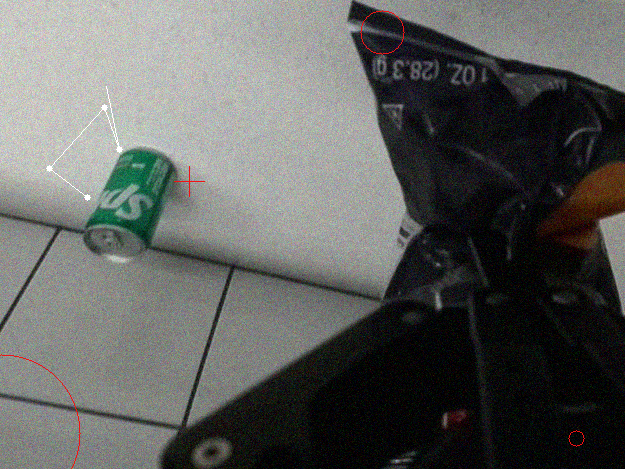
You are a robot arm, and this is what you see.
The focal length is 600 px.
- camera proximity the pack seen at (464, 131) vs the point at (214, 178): The pack seen at (464, 131)
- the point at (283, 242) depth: 70.2 cm
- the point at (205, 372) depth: 66.9 cm
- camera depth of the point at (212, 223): 69.6 cm
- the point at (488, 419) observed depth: 8.3 cm
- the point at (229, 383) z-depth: 66.5 cm
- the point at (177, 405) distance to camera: 64.2 cm
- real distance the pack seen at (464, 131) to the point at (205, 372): 57.3 cm
